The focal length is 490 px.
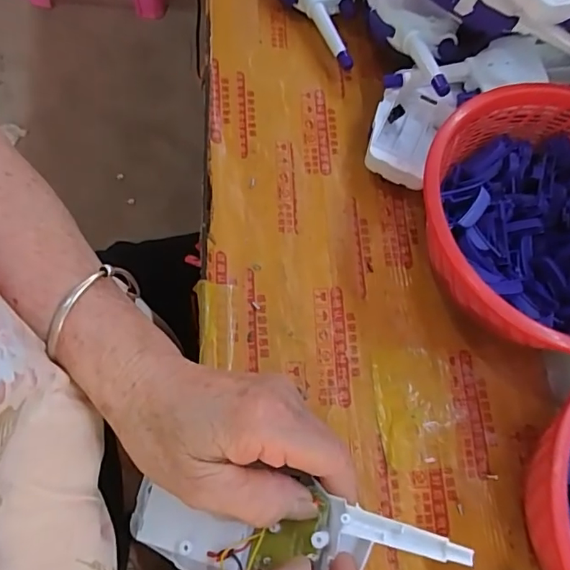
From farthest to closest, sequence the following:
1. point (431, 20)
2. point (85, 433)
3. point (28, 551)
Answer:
point (431, 20), point (85, 433), point (28, 551)

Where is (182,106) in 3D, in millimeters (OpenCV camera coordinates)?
(-264, -459, 1271)

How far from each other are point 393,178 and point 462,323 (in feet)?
0.373

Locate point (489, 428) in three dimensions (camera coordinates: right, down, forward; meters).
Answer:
(0.132, 0.093, 0.318)

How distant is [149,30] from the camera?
1322mm

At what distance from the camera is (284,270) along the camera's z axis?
13.55 inches

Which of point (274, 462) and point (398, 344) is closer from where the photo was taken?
point (274, 462)

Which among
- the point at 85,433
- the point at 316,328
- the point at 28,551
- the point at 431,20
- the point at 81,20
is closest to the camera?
the point at 28,551

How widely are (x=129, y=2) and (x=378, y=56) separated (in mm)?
1151

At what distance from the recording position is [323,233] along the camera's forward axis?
1.181 ft

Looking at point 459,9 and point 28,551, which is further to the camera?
point 459,9

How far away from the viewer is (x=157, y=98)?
1.288 metres

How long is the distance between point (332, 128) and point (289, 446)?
0.860 feet

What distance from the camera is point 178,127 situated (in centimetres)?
125.8

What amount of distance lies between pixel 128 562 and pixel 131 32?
1.381 metres

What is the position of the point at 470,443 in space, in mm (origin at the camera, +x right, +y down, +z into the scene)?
(118, 100, 314)

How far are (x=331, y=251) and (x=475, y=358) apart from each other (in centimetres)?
12.2

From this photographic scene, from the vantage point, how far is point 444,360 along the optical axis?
331 mm

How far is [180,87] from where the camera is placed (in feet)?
4.227

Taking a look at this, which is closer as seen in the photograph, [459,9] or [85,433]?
[85,433]

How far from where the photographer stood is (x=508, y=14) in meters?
0.335

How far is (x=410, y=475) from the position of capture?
304 millimetres

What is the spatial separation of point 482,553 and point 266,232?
0.242 meters
